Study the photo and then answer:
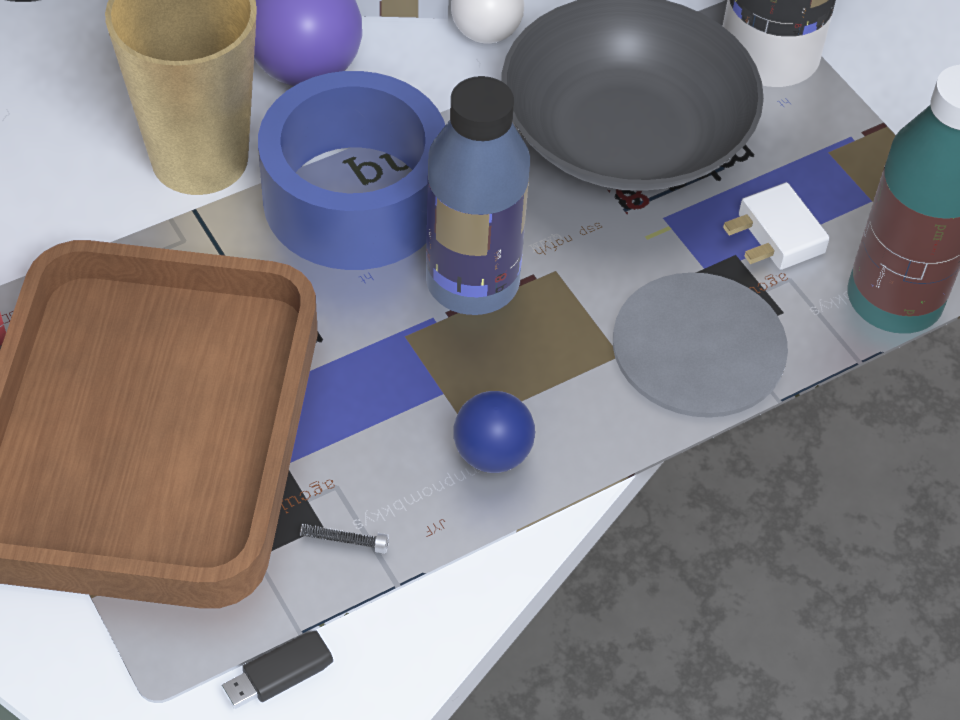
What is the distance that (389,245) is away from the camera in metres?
0.968

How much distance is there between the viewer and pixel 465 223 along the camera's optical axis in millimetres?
905

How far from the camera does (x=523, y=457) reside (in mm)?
889

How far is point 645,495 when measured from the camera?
195.6cm

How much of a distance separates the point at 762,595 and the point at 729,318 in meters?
0.976

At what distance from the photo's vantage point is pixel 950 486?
1976 mm

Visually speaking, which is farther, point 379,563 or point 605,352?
point 605,352

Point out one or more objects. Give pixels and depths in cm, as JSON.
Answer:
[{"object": "bottle", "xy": [476, 200], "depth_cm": 89.0}, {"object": "ball", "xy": [494, 431], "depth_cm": 87.7}]

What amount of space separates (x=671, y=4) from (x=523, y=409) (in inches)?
11.59

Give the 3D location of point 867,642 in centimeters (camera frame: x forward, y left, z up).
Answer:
(186.2, -39.1, -28.5)

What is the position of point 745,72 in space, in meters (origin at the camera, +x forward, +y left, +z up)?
(1.030, -0.148, 0.160)

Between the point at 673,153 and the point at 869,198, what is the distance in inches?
4.37

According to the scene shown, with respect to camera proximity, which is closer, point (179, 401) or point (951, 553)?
point (179, 401)

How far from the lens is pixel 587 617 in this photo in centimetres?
186.8

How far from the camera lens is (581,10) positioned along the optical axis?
105.3cm

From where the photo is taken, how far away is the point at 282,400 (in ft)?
2.942

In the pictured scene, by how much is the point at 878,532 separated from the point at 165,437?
118.8cm

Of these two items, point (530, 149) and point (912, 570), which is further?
point (912, 570)
